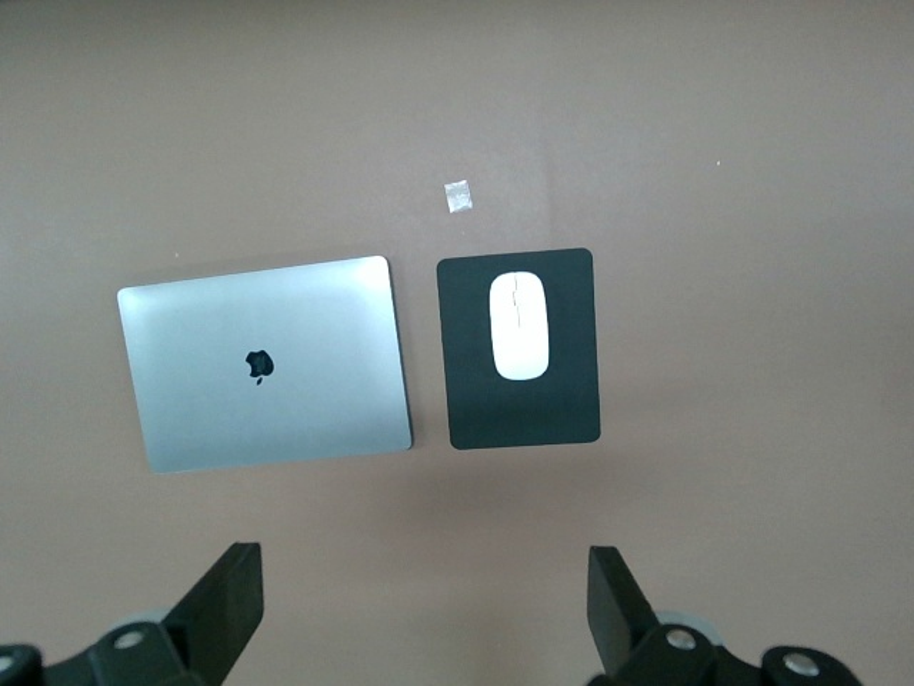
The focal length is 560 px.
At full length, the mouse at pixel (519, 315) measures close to 4.5 inches.
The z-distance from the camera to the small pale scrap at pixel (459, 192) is 22.6 inches.
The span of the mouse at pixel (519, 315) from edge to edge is 2.3 inches.
